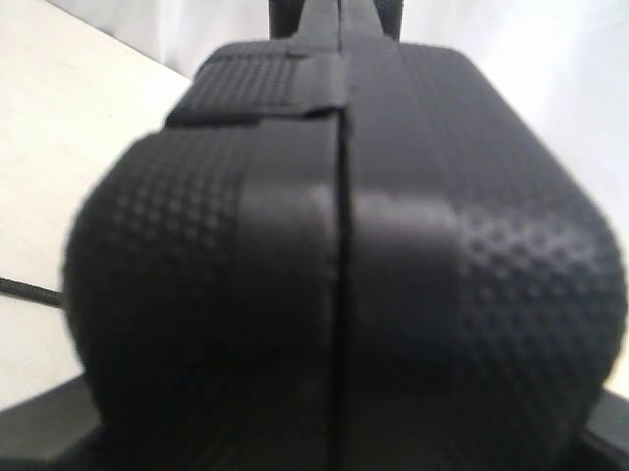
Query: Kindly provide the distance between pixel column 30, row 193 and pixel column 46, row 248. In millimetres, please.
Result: 62 mm
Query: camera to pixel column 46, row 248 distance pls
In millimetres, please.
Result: 319 mm
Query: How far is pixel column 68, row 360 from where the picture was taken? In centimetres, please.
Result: 25.9 cm
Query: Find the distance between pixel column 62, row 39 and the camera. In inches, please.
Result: 23.3 in
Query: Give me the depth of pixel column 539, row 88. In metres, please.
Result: 0.469 m
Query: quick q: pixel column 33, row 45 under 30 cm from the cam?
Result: Nope
